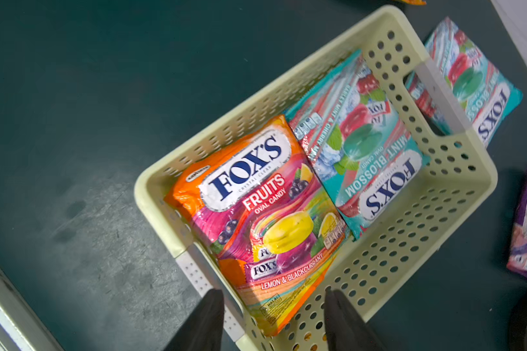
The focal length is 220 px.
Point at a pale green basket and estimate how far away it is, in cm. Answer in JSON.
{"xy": [376, 262], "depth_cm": 24.9}
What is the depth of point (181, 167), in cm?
17.0
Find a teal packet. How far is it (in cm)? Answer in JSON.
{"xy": [486, 95], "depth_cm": 28.8}
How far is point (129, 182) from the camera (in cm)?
18.3
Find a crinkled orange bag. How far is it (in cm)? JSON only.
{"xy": [253, 202], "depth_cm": 18.3}
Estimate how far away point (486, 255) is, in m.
0.319
